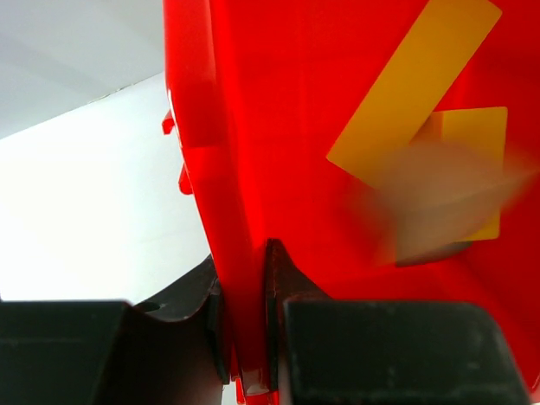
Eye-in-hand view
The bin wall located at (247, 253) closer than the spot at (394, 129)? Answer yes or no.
yes
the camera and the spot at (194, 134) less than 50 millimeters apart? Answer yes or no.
no
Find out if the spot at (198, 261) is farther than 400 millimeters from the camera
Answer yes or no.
yes
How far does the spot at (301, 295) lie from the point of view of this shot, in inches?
About 3.2 inches from the camera.
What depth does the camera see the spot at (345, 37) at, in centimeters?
Estimated at 15.5 centimeters.
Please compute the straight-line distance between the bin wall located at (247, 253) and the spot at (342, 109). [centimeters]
Roughly 11.3 centimeters.
